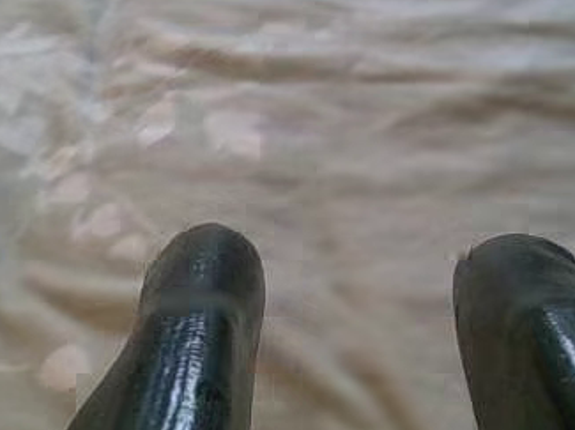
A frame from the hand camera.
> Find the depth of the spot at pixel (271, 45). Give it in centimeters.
about 41.8 cm
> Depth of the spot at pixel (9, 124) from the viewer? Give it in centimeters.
about 37.8 cm
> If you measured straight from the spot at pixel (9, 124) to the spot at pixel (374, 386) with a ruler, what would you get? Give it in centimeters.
about 23.2 cm
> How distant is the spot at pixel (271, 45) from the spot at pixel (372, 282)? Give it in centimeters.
about 16.8 cm
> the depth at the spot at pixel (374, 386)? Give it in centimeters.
about 29.0 cm
